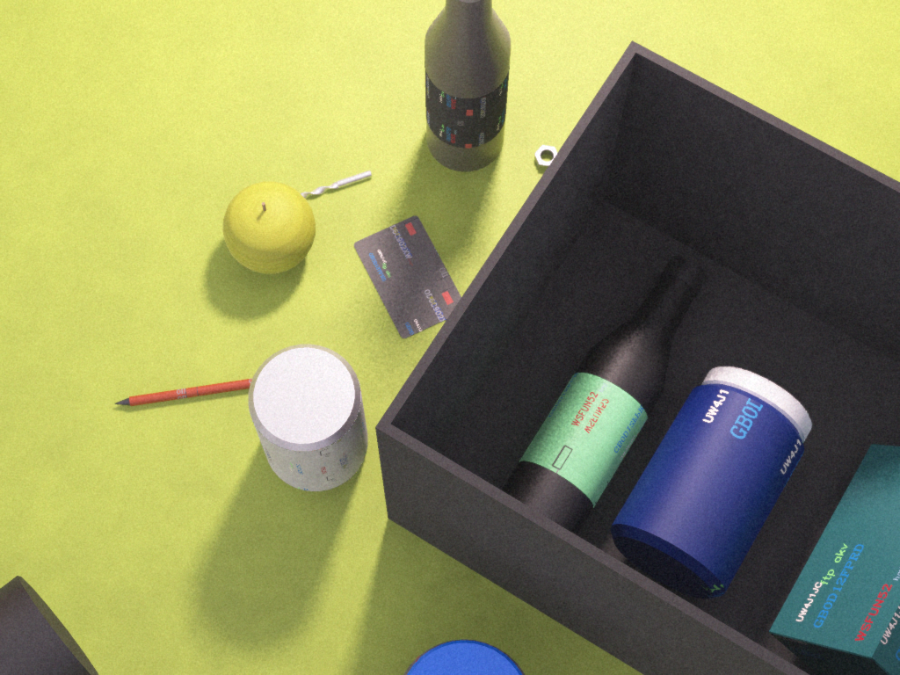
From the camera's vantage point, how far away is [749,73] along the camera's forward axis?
4.067 ft

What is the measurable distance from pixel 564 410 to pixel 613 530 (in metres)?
0.089

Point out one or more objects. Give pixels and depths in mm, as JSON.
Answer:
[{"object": "jar", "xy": [713, 482], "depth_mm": 1033}, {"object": "nut", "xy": [541, 152], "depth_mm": 1209}]

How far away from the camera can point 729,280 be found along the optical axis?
3.857 ft

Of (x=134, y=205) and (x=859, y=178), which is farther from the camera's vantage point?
(x=134, y=205)

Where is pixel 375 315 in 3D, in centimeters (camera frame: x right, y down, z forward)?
(-5.5, -1.6, 116.8)

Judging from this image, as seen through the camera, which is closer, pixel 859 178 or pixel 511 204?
pixel 859 178

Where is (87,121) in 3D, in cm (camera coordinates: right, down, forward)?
(-28.0, -16.7, 122.3)

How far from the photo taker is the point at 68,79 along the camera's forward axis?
48.65 inches

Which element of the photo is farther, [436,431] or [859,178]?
[436,431]

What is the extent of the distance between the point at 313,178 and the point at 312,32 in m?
0.129

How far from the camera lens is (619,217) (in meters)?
1.193

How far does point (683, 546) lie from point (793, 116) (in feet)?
1.273

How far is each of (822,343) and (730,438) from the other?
0.517ft

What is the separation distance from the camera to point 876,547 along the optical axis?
1.029 meters

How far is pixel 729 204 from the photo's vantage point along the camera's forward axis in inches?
43.08

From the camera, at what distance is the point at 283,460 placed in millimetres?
1054

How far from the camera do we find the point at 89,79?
48.65 inches
